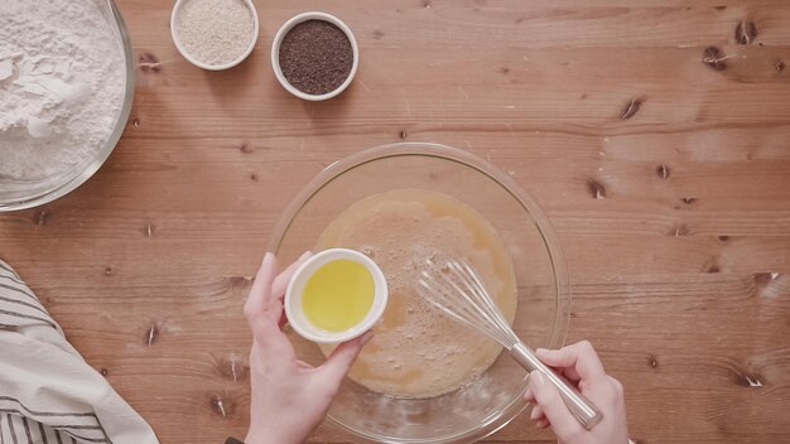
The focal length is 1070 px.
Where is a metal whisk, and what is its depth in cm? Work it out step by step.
Pixel: (492, 324)
Edges: (427, 264), (598, 421)
Span in pixels = √((598 − 427)² + (421 − 264)²) = 232 px
True span ≈ 21.3 cm
Distance from the camera = focal length × true span / span in pixels = 1070 × 21.3 / 232 = 98.2 cm
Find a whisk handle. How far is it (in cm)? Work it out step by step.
Pixel: (562, 385)
Edges: (512, 346), (600, 421)
Span in pixels = √((600 − 512)² + (421 − 346)²) = 116 px
True span ≈ 9.2 cm
Distance from the camera = focal length × true span / span in pixels = 1070 × 9.2 / 116 = 84.9 cm
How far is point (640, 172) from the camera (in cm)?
103.9
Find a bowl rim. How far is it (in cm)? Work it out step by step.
Pixel: (288, 29)
Edges: (285, 22), (345, 90)
Span in pixels = √((345 − 285)² + (90 − 22)²) = 91 px
True span ≈ 8.6 cm
Distance from the camera = focal length × true span / span in pixels = 1070 × 8.6 / 91 = 101.1 cm
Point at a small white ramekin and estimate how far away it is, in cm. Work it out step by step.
Pixel: (299, 288)
Edges: (285, 315), (384, 276)
Span in pixels = √((384 − 285)² + (315 − 276)²) = 106 px
True span ≈ 8.8 cm
Distance from the camera = focal length × true span / span in pixels = 1070 × 8.8 / 106 = 88.8 cm
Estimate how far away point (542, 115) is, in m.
1.04
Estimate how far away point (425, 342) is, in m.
1.00
